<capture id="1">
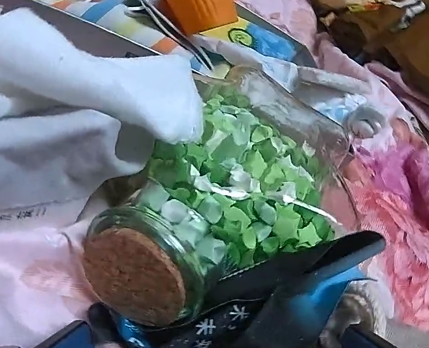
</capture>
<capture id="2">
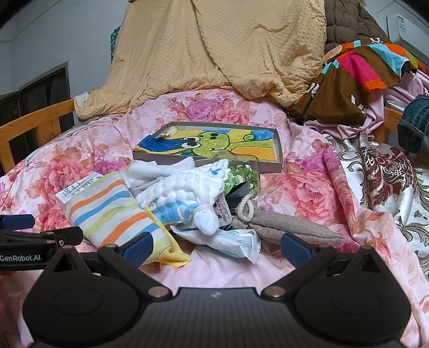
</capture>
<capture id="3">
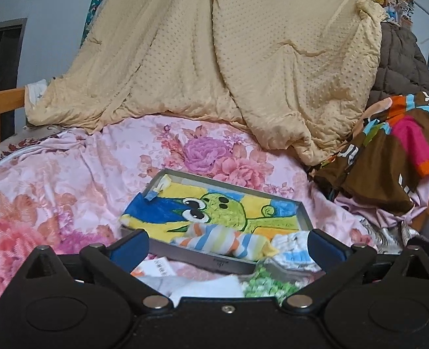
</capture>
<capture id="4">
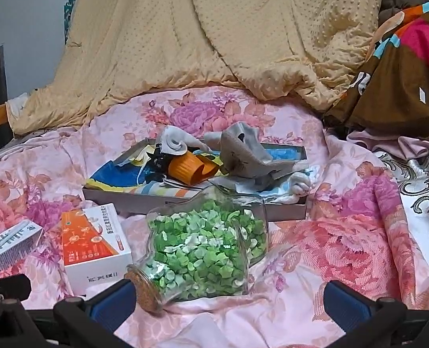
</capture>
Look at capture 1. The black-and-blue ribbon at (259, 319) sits 14.9 cm from the camera.
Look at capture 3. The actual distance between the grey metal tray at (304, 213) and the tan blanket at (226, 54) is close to 61.4 cm.
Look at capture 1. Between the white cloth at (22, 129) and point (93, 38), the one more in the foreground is the white cloth at (22, 129).
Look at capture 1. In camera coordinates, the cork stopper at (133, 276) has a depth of 14.5 cm.
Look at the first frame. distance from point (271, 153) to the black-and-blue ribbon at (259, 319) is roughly 9.3 cm
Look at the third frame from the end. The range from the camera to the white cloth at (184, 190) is 21.7 cm.
